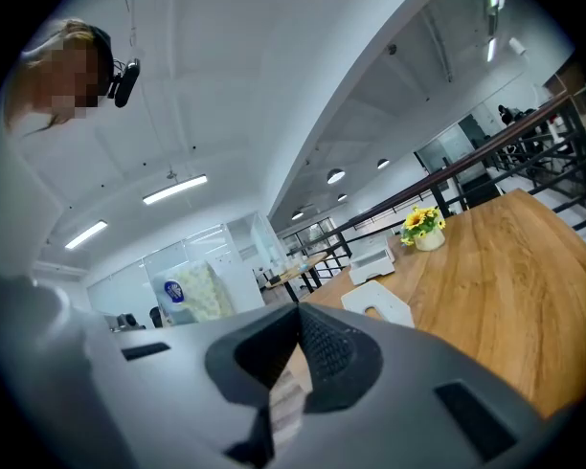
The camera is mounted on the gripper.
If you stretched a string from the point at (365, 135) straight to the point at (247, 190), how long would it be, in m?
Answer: 4.522 m.
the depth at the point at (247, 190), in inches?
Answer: 149.9 in.
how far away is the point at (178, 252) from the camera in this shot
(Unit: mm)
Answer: 2883 mm.
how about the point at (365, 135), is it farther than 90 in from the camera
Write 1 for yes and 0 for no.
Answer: 1
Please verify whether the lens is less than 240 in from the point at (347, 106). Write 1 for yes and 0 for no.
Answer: 1
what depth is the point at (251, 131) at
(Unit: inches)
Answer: 106.1 in.
